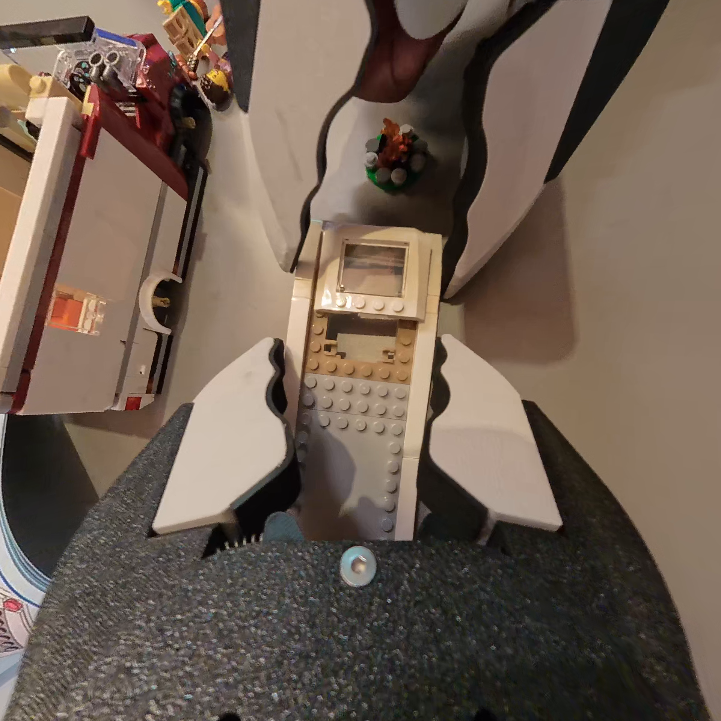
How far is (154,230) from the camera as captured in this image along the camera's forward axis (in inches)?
5.81

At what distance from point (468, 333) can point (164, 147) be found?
0.601ft

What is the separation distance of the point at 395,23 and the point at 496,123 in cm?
5.3

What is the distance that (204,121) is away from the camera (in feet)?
0.591

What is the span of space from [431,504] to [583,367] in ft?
0.346

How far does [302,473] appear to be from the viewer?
133 mm

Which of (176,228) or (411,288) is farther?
(176,228)

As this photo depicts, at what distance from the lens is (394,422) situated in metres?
0.133

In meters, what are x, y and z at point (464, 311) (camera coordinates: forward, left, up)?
(0.145, -0.050, 0.024)

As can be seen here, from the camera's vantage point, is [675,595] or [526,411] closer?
[526,411]

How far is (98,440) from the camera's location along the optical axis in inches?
6.48

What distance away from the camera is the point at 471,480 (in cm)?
6.8

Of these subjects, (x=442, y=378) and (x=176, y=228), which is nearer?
(x=442, y=378)

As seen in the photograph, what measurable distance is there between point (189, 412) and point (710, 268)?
0.213 m

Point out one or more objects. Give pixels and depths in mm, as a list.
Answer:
- long brick-built panel [359, 390]: 136 mm
- green disc [396, 156]: 150 mm
- pale table [585, 351]: 135 mm

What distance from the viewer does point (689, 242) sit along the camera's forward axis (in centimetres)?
13.4

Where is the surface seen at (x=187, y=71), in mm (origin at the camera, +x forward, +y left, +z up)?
(185, 106, 177)

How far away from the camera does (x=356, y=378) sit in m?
0.137
